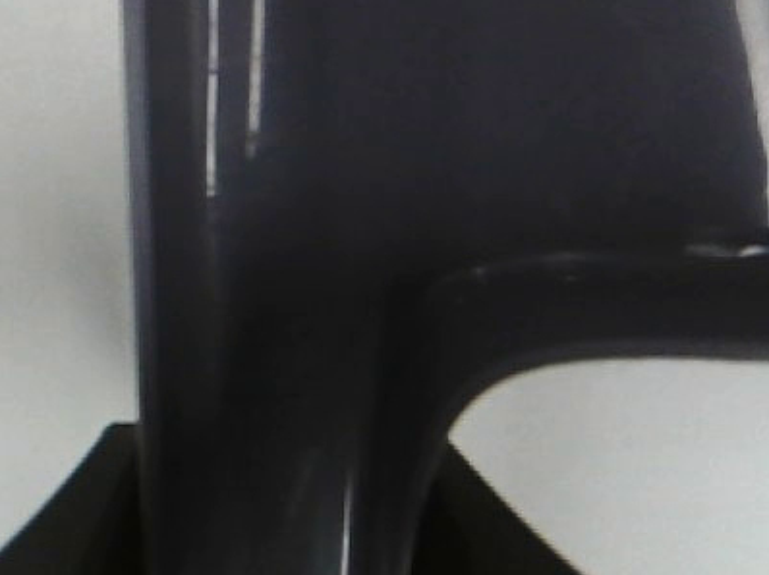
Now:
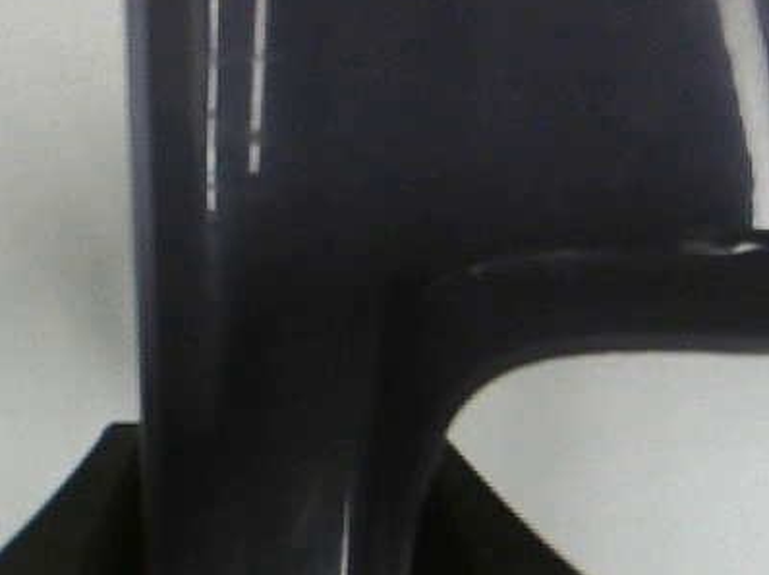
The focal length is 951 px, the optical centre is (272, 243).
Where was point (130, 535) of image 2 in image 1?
on the gripper
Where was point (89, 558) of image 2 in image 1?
on the gripper
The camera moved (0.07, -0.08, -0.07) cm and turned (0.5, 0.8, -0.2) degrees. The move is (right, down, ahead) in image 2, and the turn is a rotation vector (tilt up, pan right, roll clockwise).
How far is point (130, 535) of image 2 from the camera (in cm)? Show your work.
Same point in image 1: it moves with the camera, so can't triangulate
Estimated depth ≈ 9.8 cm
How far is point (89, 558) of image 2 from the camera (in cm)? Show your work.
Same point in image 1: it moves with the camera, so can't triangulate
Estimated depth ≈ 8.5 cm
